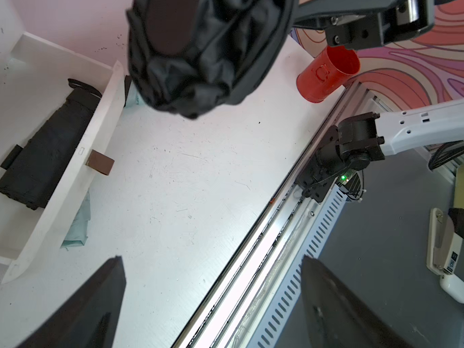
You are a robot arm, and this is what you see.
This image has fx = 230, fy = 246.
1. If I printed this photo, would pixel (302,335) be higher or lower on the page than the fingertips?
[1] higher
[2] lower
2
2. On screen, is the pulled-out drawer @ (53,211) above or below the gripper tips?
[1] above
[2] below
1
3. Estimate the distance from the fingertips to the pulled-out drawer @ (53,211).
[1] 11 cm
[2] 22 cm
2
